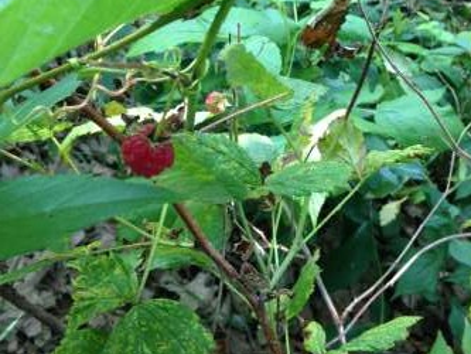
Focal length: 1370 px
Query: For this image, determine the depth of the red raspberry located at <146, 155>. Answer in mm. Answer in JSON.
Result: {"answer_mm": 363}
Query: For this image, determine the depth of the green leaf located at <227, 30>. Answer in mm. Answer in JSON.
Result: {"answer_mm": 665}
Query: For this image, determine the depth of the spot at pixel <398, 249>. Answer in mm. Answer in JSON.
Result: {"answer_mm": 844}
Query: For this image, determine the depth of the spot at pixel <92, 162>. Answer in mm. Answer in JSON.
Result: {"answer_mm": 907}
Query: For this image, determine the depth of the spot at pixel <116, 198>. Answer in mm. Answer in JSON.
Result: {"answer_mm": 313}
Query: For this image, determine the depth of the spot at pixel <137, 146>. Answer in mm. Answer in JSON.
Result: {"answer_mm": 364}
